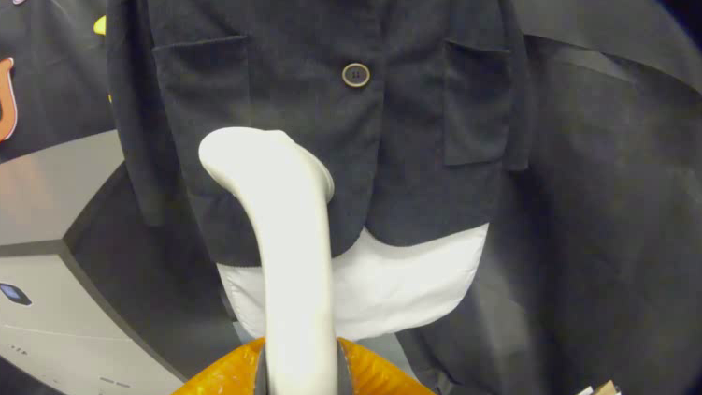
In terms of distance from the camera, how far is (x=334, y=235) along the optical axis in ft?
0.849

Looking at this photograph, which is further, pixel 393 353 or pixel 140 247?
pixel 393 353

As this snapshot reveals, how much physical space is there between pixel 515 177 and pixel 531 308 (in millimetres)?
388

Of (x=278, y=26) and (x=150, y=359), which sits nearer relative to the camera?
(x=278, y=26)

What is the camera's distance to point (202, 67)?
183 mm

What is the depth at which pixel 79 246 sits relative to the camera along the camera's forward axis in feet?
0.511

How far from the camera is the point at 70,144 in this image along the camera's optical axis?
0.316 meters

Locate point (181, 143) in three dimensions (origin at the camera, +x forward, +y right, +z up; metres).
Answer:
(0.203, -0.128, 0.051)

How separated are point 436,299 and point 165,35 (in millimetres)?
435

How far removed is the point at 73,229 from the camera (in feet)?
0.491

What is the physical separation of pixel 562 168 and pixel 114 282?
700 millimetres

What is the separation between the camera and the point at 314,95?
0.215 meters

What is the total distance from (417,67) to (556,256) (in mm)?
569

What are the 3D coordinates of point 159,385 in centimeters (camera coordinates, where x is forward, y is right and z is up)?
(27.6, -26.1, -30.2)

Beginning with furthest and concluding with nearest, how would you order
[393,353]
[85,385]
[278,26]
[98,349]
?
[393,353], [85,385], [98,349], [278,26]

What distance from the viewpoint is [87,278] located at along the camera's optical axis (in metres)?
0.159

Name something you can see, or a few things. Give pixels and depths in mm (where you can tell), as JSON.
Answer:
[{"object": "white mannequin torso", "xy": [393, 282], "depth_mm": 323}, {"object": "dark buttoned jacket", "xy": [300, 48], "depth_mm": 198}, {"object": "grey cabinet", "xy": [29, 254]}, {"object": "garment steamer", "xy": [291, 272], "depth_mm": 121}]

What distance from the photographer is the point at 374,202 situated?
27.7 cm
